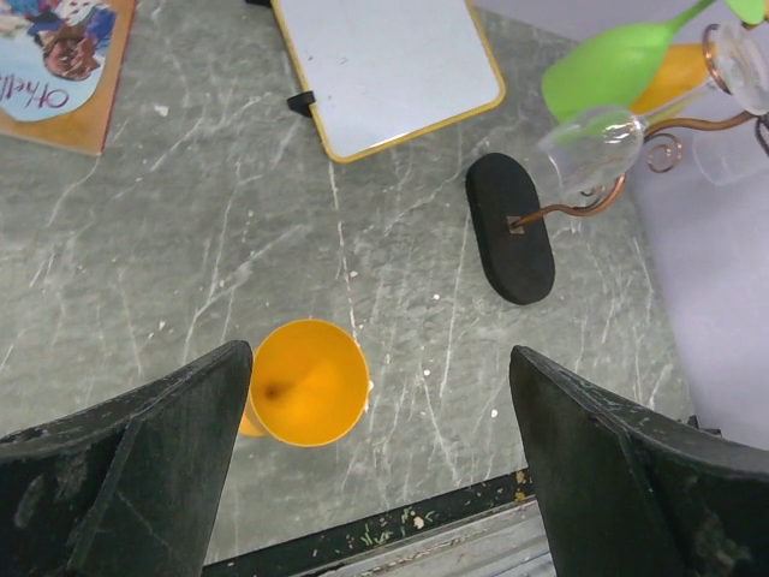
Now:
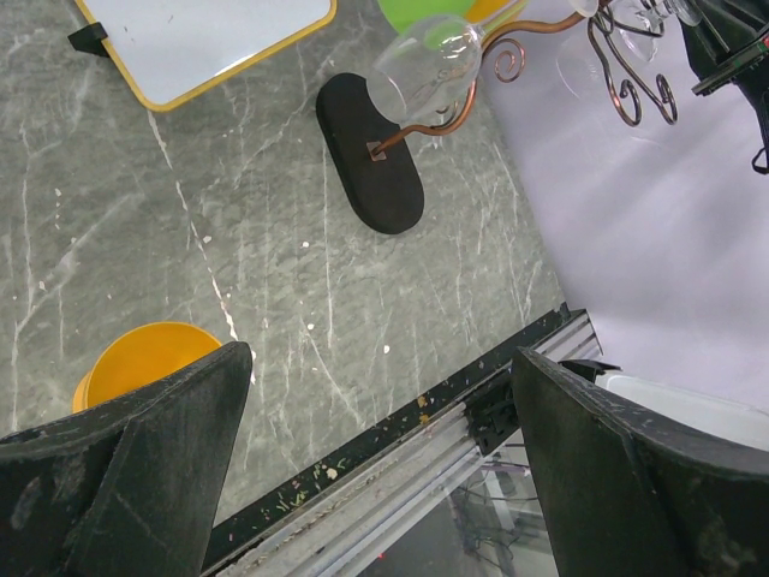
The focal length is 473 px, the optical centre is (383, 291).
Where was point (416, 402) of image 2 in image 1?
[514, 476]
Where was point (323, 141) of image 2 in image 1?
[468, 209]
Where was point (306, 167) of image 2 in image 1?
[449, 229]
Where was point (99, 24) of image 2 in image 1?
[310, 92]
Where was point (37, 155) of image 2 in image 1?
[243, 183]
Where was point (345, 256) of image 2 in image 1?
[470, 315]
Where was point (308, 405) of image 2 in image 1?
[410, 446]
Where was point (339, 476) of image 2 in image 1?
[425, 528]
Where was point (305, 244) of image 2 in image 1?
[436, 296]
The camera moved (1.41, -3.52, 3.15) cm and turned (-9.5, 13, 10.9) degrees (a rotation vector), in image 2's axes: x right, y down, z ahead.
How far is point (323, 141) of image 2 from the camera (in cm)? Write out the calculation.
Match in image 1: (468, 209)
Lens distortion: small
Corrected for the turn = (468, 209) rotated by (9.5, -13, -10.9) degrees = (336, 122)
Parallax in y = 122 - 141 = -19 px
Pixels from centre = 122 - 291 = -169 px
Depth = (focal length * move down - pixels from centre * move ahead) / parallax = (473 * (-3.52) - (-169) * 3.15) / (-19) = (-1664.96 - (-532.35)) / (-19) = -1132.61 / (-19) = 59.6 cm
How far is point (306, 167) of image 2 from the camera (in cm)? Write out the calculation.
Match in image 1: (449, 229)
Lens distortion: small
Corrected for the turn = (449, 229) rotated by (9.5, -13, -10.9) degrees = (321, 146)
Parallax in y = 146 - 167 = -21 px
Pixels from centre = 146 - 291 = -145 px
Depth = (focal length * move down - pixels from centre * move ahead) / parallax = (473 * (-3.52) - (-145) * 3.15) / (-21) = (-1664.96 - (-456.75)) / (-21) = -1208.21 / (-21) = 57.5 cm
